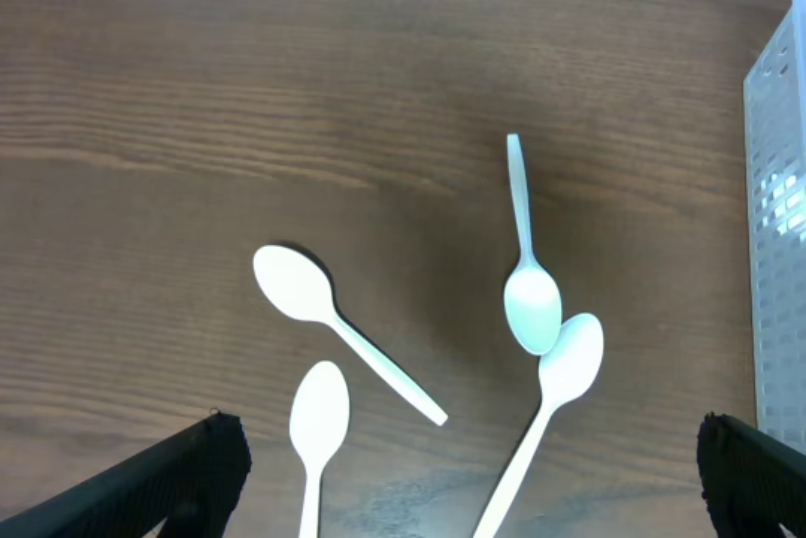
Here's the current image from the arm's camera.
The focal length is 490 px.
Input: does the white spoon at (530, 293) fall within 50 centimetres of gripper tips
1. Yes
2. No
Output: 1
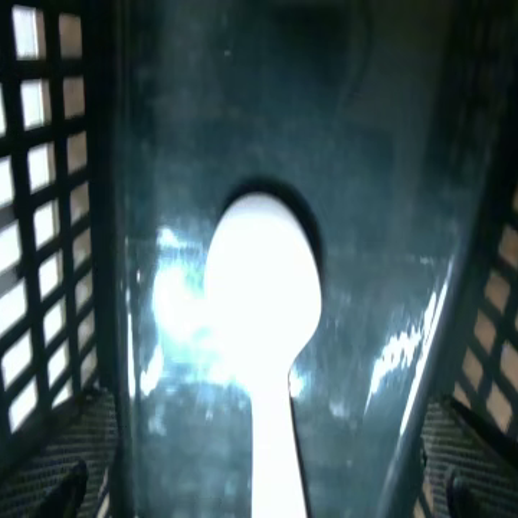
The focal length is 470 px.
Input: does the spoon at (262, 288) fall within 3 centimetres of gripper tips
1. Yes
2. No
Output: 2
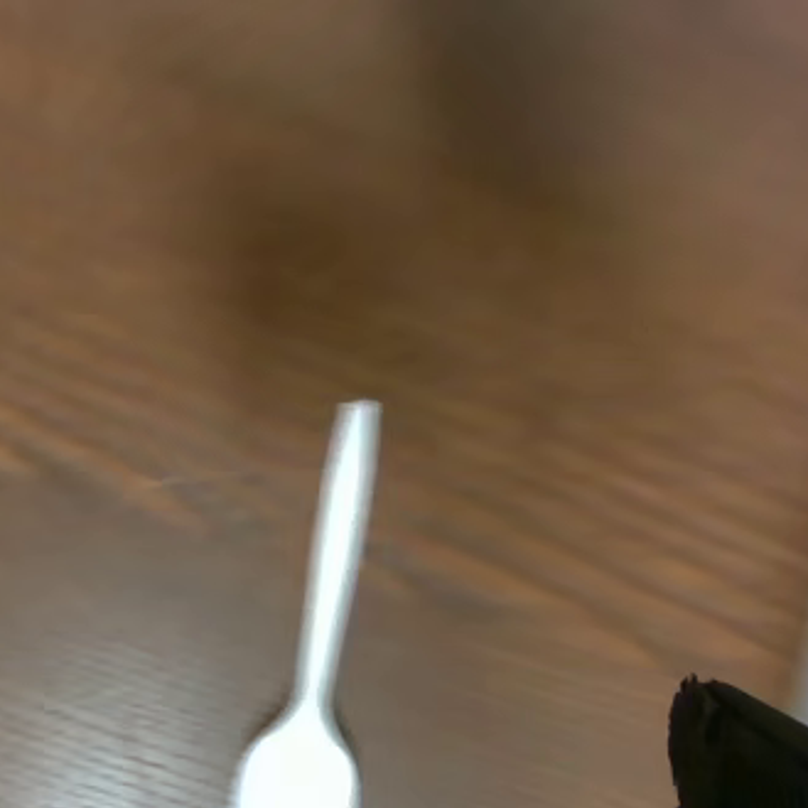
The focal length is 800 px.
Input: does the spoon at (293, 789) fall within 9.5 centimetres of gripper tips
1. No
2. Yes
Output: 1
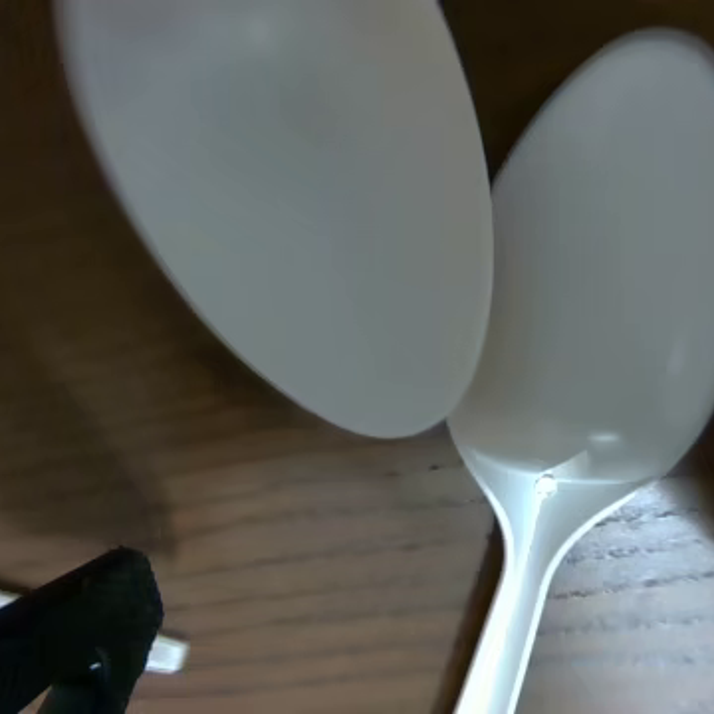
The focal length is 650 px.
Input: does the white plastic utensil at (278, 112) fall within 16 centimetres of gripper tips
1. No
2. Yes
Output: 2
